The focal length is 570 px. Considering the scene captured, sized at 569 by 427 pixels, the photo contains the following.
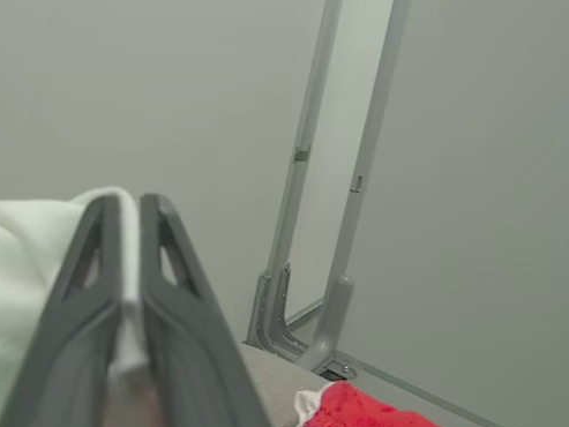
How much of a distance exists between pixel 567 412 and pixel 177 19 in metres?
0.752

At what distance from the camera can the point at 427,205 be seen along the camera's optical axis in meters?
0.988

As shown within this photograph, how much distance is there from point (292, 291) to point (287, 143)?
11.68 inches

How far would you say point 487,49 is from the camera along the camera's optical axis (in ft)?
2.812

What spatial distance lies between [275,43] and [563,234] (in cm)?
48.2

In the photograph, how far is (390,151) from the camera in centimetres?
98.0

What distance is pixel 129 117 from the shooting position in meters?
0.716

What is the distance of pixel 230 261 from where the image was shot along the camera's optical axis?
3.253ft

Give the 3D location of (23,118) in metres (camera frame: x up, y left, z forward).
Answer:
(0.107, 0.291, 0.592)

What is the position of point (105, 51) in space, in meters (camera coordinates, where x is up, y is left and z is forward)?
(0.198, 0.213, 0.654)

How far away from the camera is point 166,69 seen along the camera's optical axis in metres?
0.744

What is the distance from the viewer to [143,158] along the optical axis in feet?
2.496

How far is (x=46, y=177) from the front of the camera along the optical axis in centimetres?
64.4

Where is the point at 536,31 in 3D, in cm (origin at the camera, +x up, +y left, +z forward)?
(24.2, -32.6, 82.7)

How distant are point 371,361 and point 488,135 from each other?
439 millimetres

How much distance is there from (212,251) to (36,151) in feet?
1.269

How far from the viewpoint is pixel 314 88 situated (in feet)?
3.349

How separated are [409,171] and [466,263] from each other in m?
0.165

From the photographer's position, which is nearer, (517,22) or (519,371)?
(517,22)
